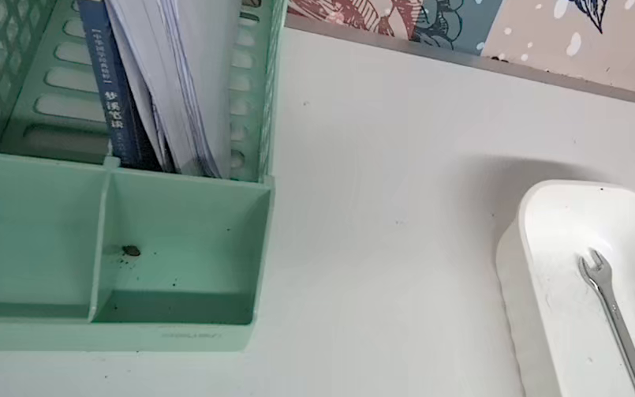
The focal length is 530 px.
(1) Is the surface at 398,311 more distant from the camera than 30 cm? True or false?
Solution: true
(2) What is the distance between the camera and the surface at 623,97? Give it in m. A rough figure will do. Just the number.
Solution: 0.59
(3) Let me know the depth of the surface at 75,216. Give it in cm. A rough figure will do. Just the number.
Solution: 35
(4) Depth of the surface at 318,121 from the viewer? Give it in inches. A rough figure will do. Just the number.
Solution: 19
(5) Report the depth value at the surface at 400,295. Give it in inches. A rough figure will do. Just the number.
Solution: 16
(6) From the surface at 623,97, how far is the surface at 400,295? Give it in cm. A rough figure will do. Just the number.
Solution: 41
